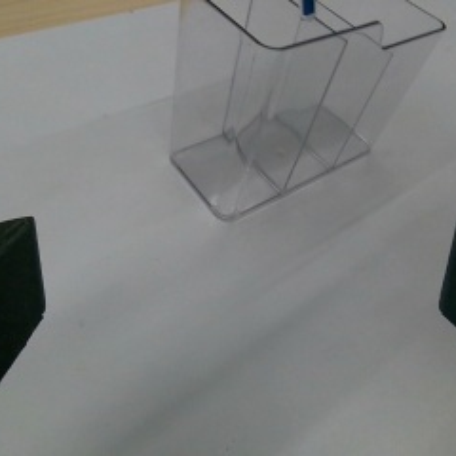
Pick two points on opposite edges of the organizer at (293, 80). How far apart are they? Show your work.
Real span ≈ 12.8 cm
Edges: (173, 110), (392, 110)
Span in pixels = 392 - 173 = 219 px
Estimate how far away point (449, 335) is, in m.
0.20
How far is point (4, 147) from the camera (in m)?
0.24
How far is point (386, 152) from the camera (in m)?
0.28
